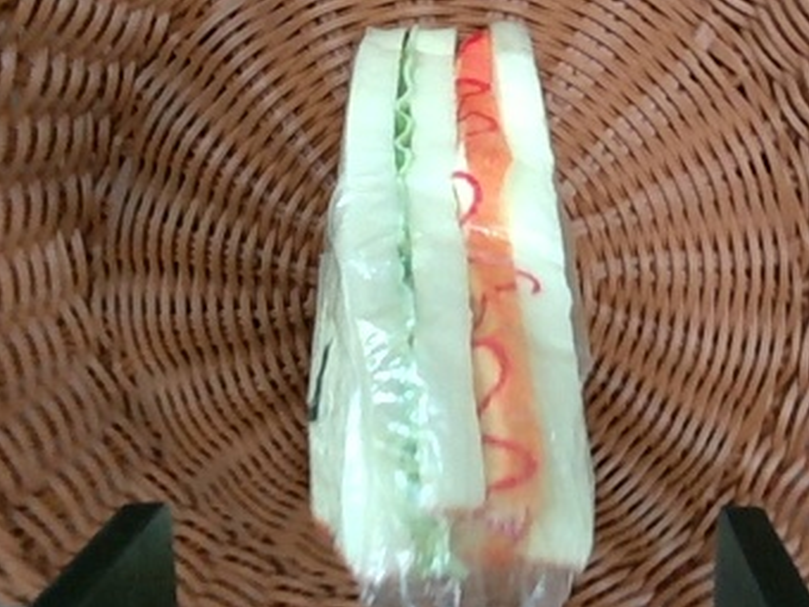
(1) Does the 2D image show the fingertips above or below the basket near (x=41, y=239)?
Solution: Below
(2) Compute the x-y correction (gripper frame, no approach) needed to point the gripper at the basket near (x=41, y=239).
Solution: Left by 12.4 cm / up by 3.1 cm
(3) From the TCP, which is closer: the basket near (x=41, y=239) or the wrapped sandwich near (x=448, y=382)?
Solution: Nearer: the wrapped sandwich
